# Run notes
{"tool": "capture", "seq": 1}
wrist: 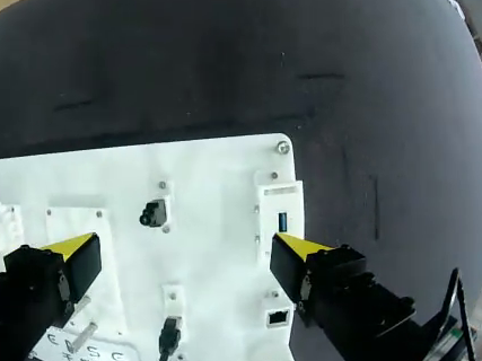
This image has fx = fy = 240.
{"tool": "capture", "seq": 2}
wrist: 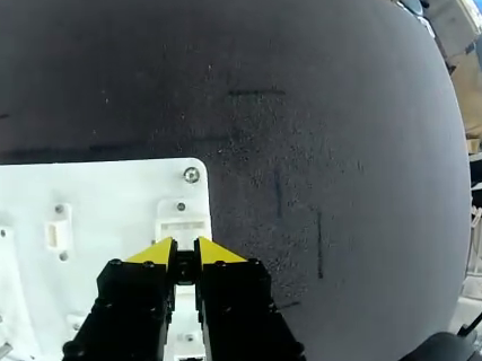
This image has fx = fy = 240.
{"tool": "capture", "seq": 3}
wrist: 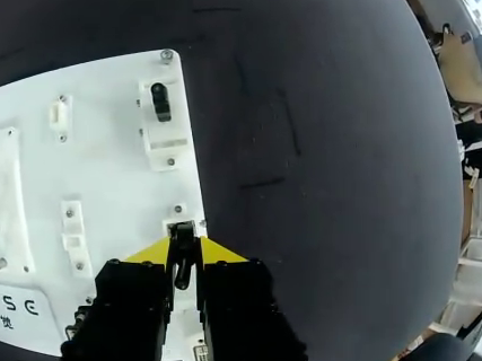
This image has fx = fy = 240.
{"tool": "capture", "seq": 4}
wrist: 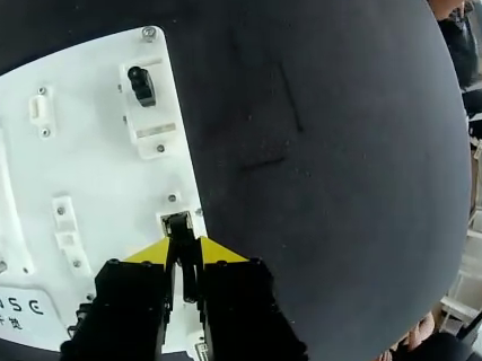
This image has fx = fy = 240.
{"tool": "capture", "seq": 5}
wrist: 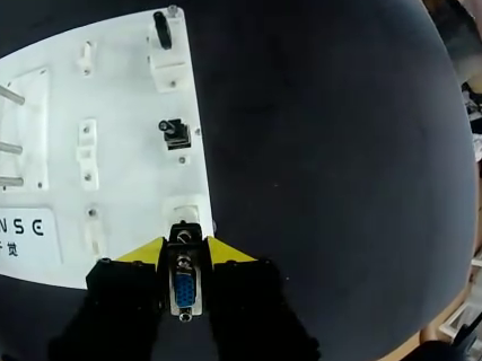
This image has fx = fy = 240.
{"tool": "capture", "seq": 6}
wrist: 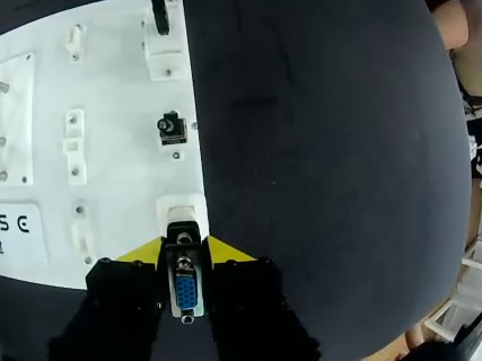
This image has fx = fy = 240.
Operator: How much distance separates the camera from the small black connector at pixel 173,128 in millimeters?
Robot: 145
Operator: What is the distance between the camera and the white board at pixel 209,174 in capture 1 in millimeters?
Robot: 164
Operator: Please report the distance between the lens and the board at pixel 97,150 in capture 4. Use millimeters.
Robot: 132
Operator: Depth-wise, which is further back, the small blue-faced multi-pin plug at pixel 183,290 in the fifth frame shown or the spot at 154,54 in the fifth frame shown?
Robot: spot at 154,54 in the fifth frame shown
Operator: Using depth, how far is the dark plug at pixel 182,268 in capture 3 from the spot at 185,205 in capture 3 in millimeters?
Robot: 65
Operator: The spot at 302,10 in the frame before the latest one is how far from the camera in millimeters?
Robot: 208
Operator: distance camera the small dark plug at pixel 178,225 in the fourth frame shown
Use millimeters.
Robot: 116
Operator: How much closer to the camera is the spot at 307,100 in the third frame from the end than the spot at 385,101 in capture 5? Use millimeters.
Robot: 47
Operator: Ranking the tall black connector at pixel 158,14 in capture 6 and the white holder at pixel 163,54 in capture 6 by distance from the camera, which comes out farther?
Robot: white holder
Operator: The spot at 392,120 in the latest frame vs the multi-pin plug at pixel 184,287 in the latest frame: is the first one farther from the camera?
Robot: Yes
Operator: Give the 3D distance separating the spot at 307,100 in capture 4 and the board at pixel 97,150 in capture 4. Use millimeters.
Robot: 156
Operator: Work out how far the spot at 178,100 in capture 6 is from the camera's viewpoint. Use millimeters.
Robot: 161
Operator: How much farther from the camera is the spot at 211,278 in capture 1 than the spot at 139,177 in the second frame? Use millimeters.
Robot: 34
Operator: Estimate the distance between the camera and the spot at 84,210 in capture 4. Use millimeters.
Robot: 133
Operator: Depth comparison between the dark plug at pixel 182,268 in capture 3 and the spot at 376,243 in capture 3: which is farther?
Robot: spot at 376,243 in capture 3
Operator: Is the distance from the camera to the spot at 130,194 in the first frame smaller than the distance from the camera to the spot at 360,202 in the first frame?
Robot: Yes
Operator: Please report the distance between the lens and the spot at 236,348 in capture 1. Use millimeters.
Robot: 173
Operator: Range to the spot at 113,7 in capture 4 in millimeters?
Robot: 129
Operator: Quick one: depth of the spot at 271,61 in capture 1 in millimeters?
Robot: 175
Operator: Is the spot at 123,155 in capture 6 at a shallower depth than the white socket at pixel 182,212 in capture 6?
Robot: No
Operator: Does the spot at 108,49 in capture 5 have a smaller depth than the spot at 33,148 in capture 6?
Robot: No
